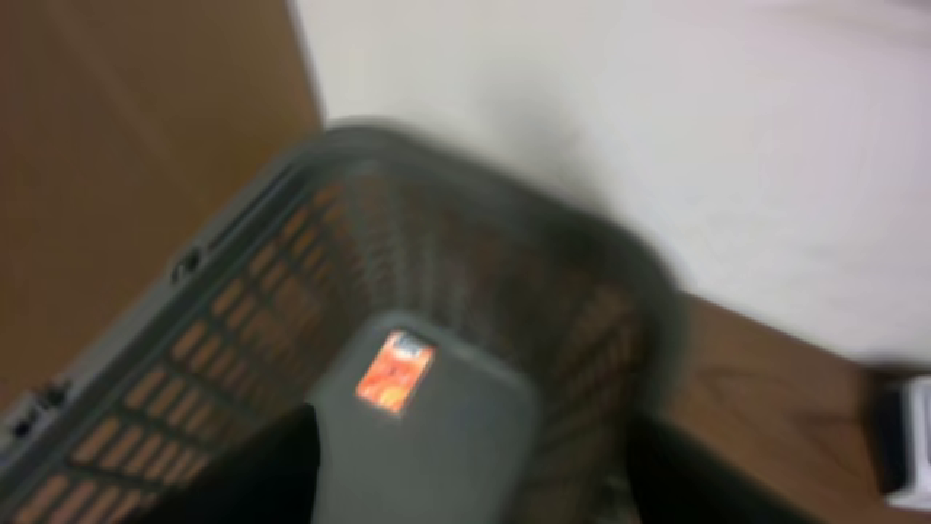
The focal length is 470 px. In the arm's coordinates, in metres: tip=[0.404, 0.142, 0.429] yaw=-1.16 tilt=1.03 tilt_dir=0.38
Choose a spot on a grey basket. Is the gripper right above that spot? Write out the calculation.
Grey basket: pixel (376, 227)
Where the gripper would land: below the image
Error right in the image ≈ -0.068 m
Error up in the image ≈ 0.222 m
Image right, in the arm's axes = (cos(yaw), sin(yaw)) = (cos(-1.16), sin(-1.16)) = (0.399, -0.917)
Image up, in the arm's axes = (-sin(yaw), cos(yaw)) = (0.917, 0.399)
Move = error right * image right + error up * image up = -0.068 * (0.399, -0.917) + 0.222 * (0.917, 0.399) = (0.176, 0.151) m
New position = tip + move = (0.404, 0.142) + (0.176, 0.151) = (0.580, 0.293) m
Distance to move = sqrt(0.176^2 + 0.151^2) = 0.232 m
Lined up (within 0.02 m)? 0.232 >= 0.02, so no
